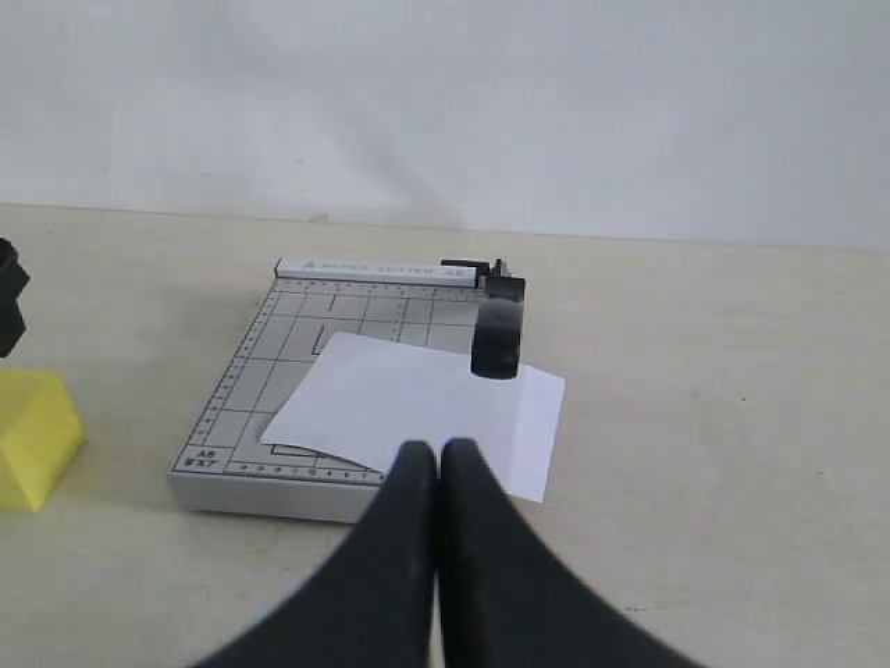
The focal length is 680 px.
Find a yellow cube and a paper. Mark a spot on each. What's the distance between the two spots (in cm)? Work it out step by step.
Yellow cube: at (42, 427), depth ≈ 42.3 cm
Paper: at (371, 395), depth ≈ 45.0 cm
Offset in the image plane ≈ 19.9 cm
Depth offset = 45.0 - 42.3 = 2.7 cm
Straight-line distance = √(offset in the image plane² + depth offset²) = √(19.9² + 2.7²) = 20.1 cm
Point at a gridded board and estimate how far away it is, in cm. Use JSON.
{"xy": [224, 472], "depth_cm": 40.1}
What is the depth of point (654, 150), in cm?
62.7
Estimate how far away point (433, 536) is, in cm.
9.3
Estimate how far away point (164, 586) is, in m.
0.383
